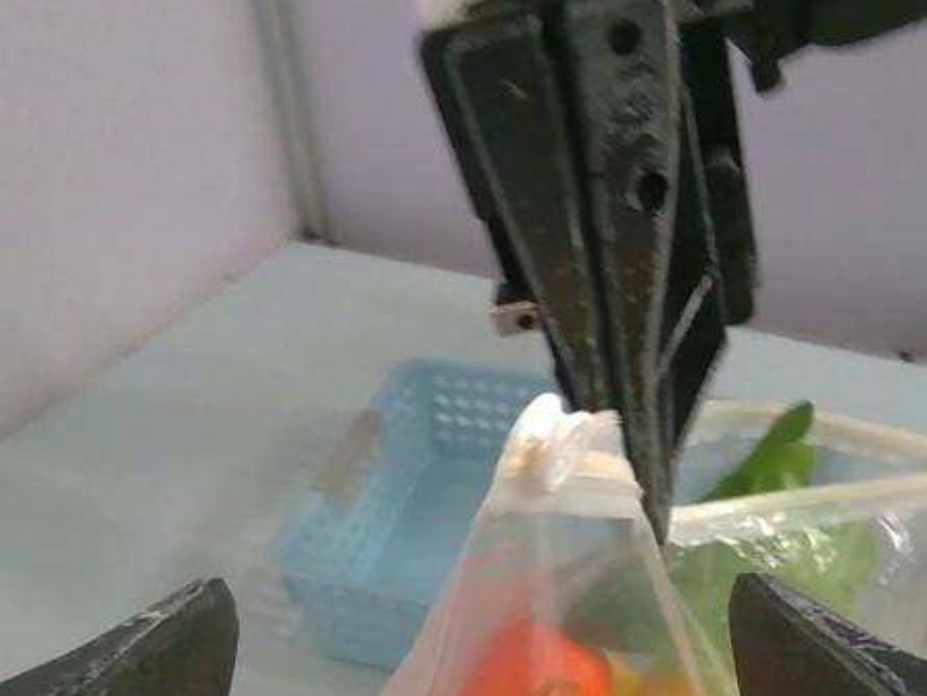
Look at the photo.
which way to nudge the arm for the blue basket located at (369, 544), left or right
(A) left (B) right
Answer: (A) left
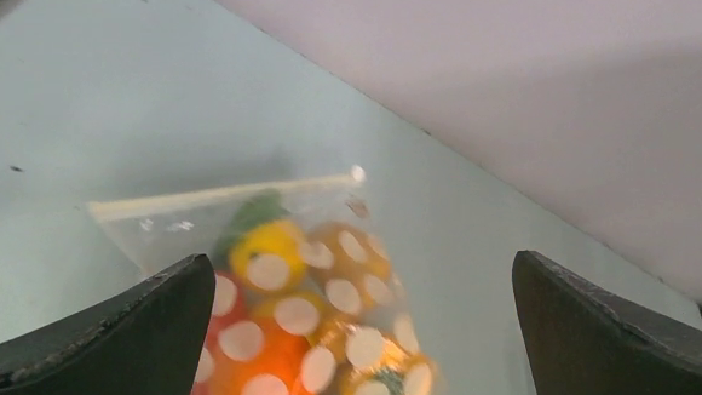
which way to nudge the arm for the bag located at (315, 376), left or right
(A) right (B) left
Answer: (B) left
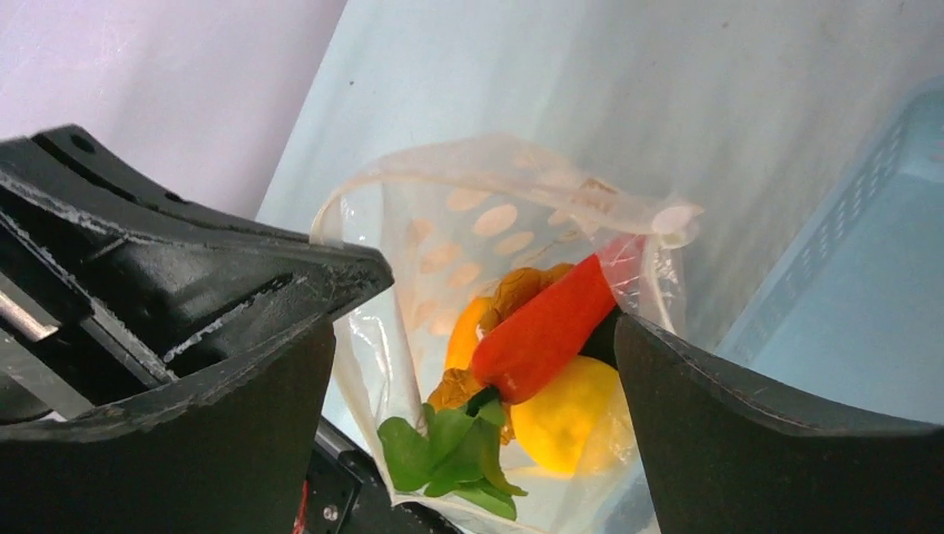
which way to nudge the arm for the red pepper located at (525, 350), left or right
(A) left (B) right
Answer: (B) right
